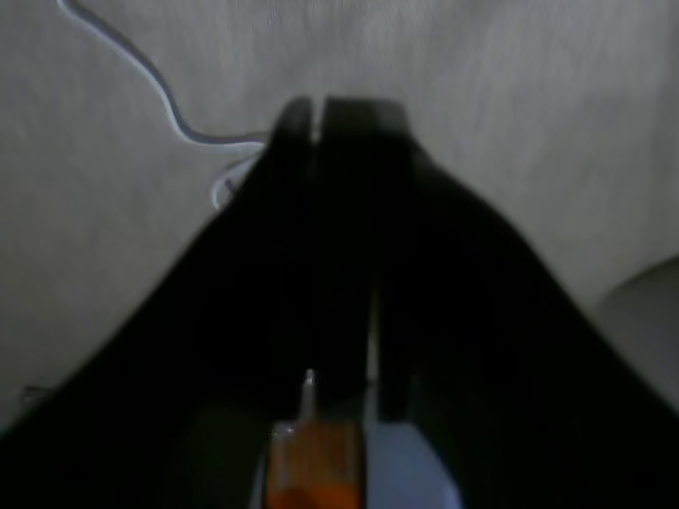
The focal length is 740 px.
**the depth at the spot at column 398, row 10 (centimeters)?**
39.3 centimeters

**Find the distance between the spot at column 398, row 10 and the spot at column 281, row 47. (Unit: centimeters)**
7.0 centimeters

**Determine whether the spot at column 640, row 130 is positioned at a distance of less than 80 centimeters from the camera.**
yes

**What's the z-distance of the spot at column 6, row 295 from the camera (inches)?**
24.3 inches

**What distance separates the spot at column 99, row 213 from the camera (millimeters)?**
533 millimeters

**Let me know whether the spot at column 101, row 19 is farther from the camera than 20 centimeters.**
yes

